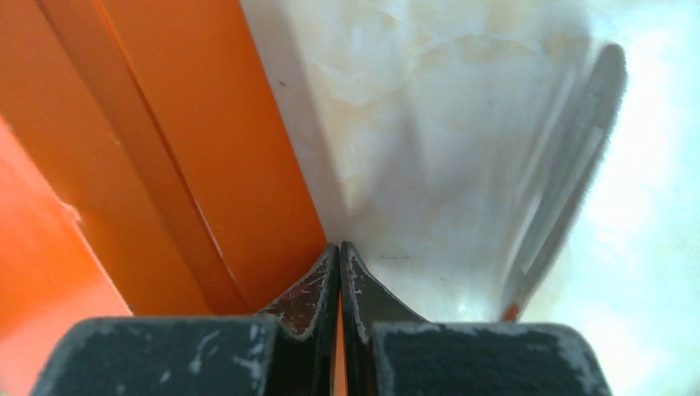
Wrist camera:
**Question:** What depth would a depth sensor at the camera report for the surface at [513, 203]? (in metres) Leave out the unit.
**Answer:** 0.114

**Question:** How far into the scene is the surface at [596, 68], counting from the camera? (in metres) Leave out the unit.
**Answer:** 0.089

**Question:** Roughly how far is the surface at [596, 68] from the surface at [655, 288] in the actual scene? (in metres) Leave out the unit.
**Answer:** 0.070

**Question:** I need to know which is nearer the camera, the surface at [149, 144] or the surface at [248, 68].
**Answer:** surface at [149, 144]

